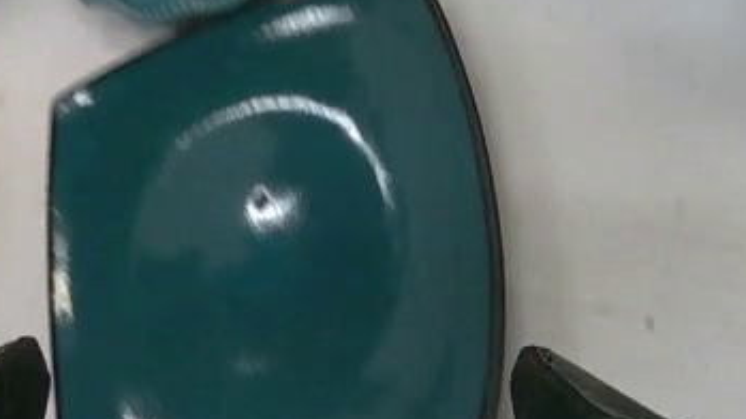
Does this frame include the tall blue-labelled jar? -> No.
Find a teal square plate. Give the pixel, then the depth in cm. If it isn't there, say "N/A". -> (x=270, y=251), 29.1 centimeters
